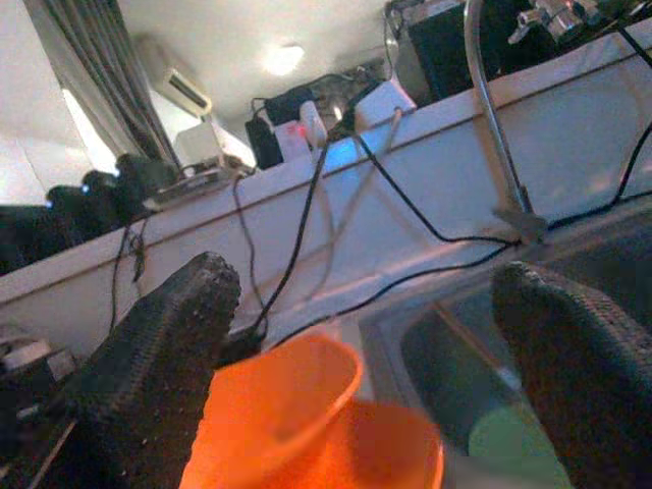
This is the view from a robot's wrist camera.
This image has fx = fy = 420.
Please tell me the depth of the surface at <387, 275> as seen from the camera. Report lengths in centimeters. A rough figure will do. It's about 62 cm away.
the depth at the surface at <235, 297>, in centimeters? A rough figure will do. About 10 cm.
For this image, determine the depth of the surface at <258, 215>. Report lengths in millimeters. 598 mm or so.
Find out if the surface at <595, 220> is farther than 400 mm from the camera Yes.
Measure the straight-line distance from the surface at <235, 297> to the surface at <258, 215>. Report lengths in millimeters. I'd say 505 mm.
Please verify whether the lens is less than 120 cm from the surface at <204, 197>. Yes.
